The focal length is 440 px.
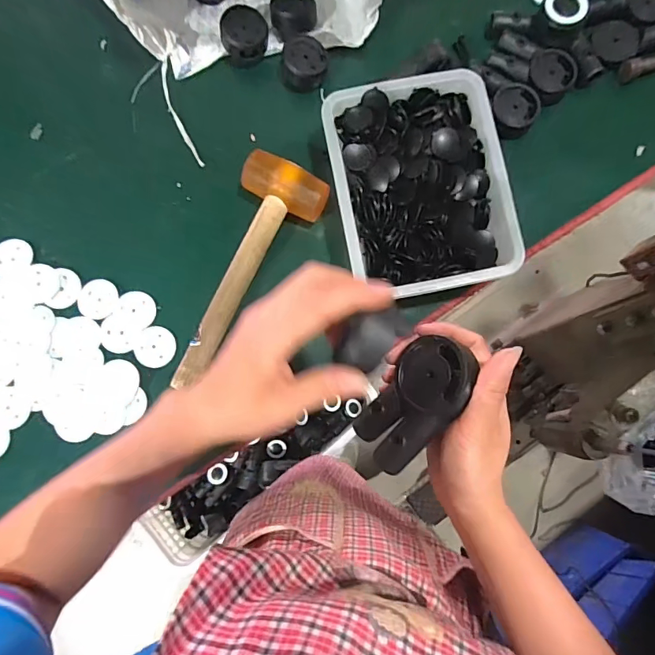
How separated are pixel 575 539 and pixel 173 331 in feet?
4.09

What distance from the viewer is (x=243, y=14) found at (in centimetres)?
54.8

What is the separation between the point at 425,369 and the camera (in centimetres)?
30.4

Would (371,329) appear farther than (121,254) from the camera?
No

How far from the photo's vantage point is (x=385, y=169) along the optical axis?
491 millimetres

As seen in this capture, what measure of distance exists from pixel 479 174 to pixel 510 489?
107.9 cm

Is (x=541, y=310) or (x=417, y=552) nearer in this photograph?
(x=417, y=552)

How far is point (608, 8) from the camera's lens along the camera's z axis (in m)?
0.54

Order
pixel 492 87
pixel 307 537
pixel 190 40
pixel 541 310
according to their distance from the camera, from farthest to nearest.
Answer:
pixel 541 310 → pixel 190 40 → pixel 492 87 → pixel 307 537

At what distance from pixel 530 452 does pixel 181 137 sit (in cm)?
121.1

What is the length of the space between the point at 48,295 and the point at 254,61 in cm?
37.7

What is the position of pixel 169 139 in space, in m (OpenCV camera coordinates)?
(-0.187, -0.223, 0.559)

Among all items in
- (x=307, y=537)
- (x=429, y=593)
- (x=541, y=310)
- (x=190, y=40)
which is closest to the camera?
(x=429, y=593)

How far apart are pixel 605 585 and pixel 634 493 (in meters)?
0.62

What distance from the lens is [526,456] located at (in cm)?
126.5

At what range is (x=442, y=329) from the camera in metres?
0.32

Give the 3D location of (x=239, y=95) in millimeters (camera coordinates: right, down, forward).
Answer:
(-111, -296, 599)

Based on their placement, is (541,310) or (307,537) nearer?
(307,537)

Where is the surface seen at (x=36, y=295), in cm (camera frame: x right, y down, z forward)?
(-33.3, -3.4, 53.0)

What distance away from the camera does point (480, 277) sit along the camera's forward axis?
0.45m

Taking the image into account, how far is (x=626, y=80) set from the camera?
535 millimetres

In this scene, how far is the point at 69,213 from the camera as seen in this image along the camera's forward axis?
0.55 meters

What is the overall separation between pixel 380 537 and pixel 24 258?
1.706 ft
